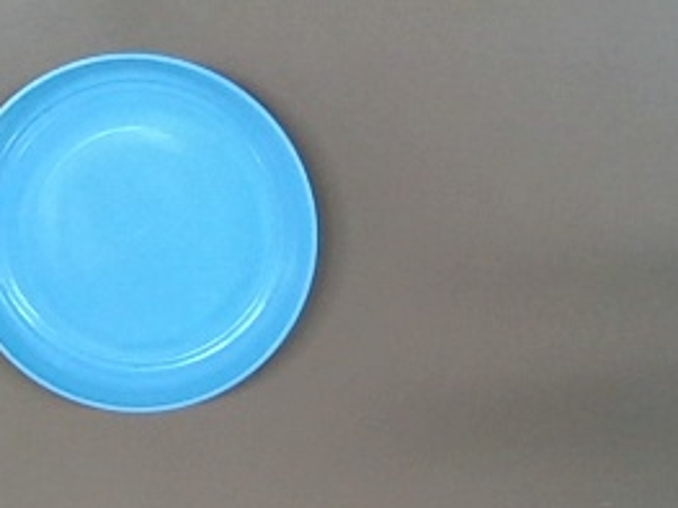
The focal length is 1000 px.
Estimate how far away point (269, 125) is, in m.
0.54
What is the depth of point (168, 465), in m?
0.60
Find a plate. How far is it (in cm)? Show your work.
Position in the image: (132, 207)
Opposite edges: (135, 55), (135, 411)
Size in the image = 411 − 55 = 356 px
Real size ≈ 20.0 cm
Distance from the camera = focal length × real size ÷ size in the image = 1000 × 20.0 ÷ 356 = 56.2 cm
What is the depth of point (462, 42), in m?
0.55
